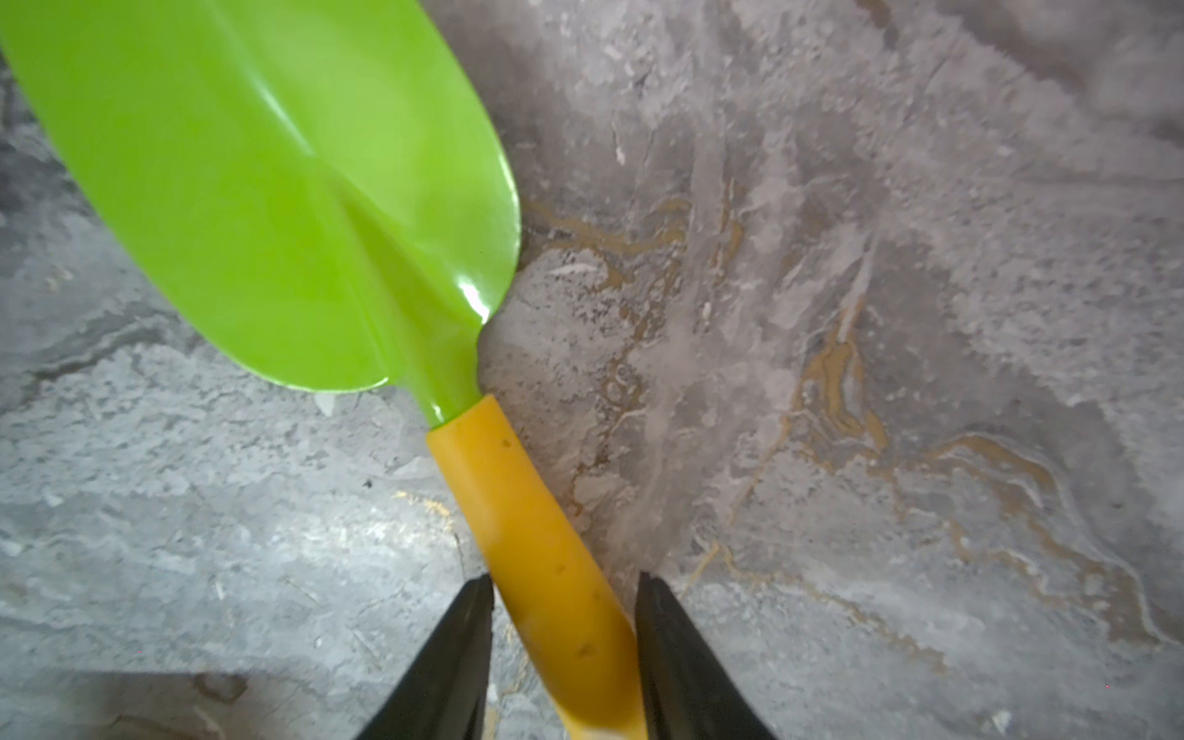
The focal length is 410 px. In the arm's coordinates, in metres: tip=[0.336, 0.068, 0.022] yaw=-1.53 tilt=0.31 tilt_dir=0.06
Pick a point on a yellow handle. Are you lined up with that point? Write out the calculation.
Yellow handle: at (557, 594)
Going straight down, the gripper lands at: (570, 600)
Offset right in the image ≈ -0.004 m
Offset up in the image ≈ 0.008 m
Image right, in the arm's axes = (cos(yaw), sin(yaw)) = (cos(-1.53), sin(-1.53)) = (0.041, -0.999)
Image up, in the arm's axes = (-sin(yaw), cos(yaw)) = (0.999, 0.041)
Move = offset right × image right + offset up × image up = -0.004 × (0.041, -0.999) + 0.008 × (0.999, 0.041) = (0.008, 0.004) m
New position = tip + move = (0.336, 0.068) + (0.008, 0.004) = (0.344, 0.072) m
Length of the move = √(0.008² + 0.004²) = 0.009 m
Lined up (within 0.02 m)? 0.009 < 0.02, so yes
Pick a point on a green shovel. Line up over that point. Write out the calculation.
Green shovel: at (277, 145)
Going straight down, the gripper lands at: (570, 600)
Offset right in the image ≈ -0.061 m
Offset up in the image ≈ 0.094 m
Image right, in the arm's axes = (cos(yaw), sin(yaw)) = (cos(-1.53), sin(-1.53)) = (0.041, -0.999)
Image up, in the arm's axes = (-sin(yaw), cos(yaw)) = (0.999, 0.041)
Move = offset right × image right + offset up × image up = -0.061 × (0.041, -0.999) + 0.094 × (0.999, 0.041) = (0.091, 0.065) m
New position = tip + move = (0.336, 0.068) + (0.091, 0.065) = (0.427, 0.133) m
Length of the move = √(0.091² + 0.065²) = 0.112 m
Already lined up (within 0.02 m)? 0.112 ≥ 0.02, so no
